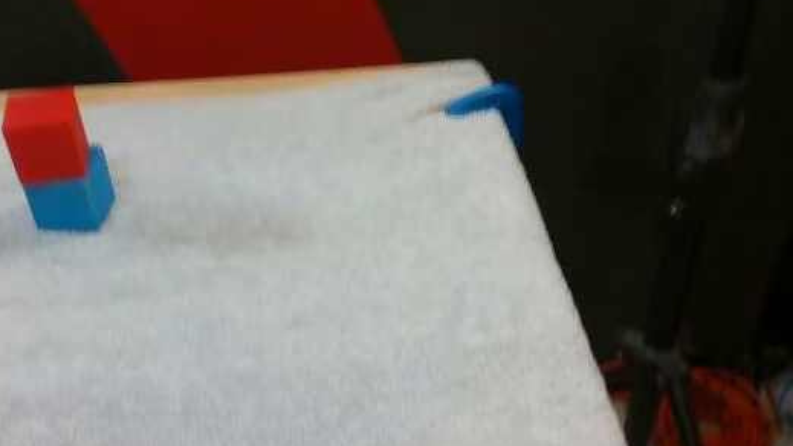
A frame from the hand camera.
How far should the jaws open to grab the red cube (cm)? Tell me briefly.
About 4.4 centimeters, judging by the image.
